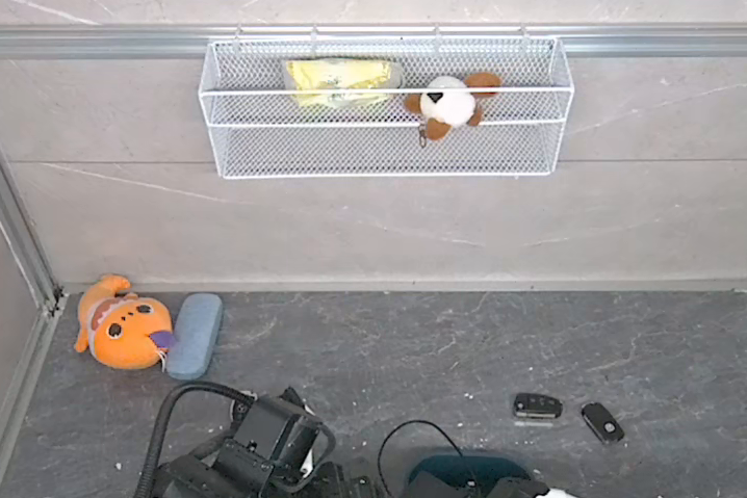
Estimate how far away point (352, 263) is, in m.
1.232
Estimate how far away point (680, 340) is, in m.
1.168
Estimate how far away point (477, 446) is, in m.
1.044
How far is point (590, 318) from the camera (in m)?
1.195
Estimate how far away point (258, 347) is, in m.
1.160
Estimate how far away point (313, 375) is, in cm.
112.2
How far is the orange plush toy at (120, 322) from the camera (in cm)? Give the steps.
Endpoints: (79, 314), (162, 330)
True span ~ 12.4 cm
Apparent span = sqrt((162 - 79)**2 + (330 - 314)**2) = 85 px
Focal length ~ 760 px
Distance from the camera = focal length * true span / apparent span = 760 * 12.4 / 85 = 110.9 cm
